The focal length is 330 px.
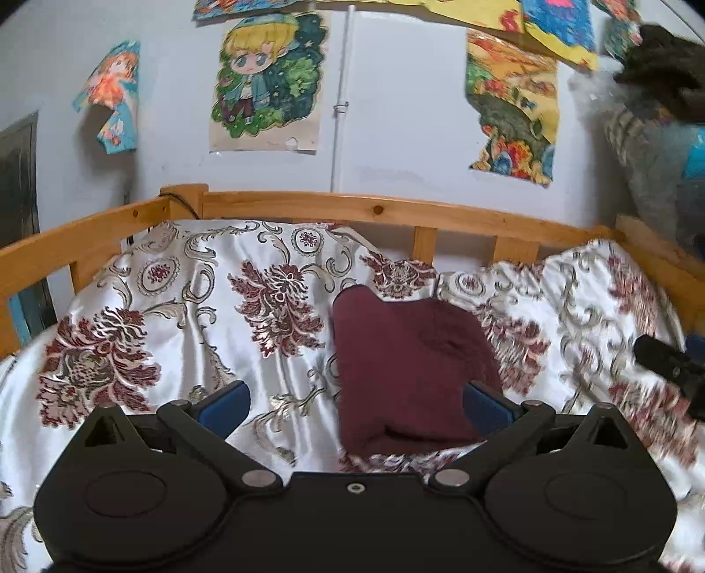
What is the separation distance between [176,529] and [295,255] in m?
0.547

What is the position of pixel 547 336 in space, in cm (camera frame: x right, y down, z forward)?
(32.1, 5.5, 48.7)

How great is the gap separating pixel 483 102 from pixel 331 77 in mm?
357

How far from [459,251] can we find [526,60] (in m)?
0.547

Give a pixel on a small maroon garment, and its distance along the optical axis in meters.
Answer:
(410,366), 0.372 meters

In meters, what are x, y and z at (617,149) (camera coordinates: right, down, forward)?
(0.644, -0.382, 0.552)

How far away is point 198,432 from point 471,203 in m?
0.771

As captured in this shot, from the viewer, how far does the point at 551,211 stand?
72.7 centimetres

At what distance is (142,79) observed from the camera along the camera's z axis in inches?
22.38

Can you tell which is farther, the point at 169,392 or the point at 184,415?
the point at 169,392

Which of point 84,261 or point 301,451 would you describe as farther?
point 84,261

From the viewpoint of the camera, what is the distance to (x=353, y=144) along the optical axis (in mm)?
676

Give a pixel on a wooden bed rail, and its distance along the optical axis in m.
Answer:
(353, 212), 0.668 m

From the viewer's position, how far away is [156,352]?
31.1cm

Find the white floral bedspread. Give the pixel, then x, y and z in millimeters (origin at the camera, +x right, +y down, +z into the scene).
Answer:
(176,318), at (-224, 17, 367)

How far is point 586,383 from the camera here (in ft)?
1.325

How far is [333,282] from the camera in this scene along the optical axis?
1.934 feet

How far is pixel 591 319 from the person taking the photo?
0.499 meters

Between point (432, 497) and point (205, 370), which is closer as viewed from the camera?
point (432, 497)

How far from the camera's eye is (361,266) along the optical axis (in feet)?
2.089
